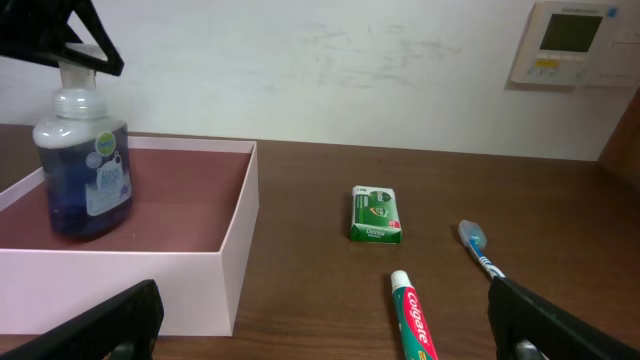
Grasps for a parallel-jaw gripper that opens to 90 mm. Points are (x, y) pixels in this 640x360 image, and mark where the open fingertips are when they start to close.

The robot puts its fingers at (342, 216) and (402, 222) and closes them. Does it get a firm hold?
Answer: Yes

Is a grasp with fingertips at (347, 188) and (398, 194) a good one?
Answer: No

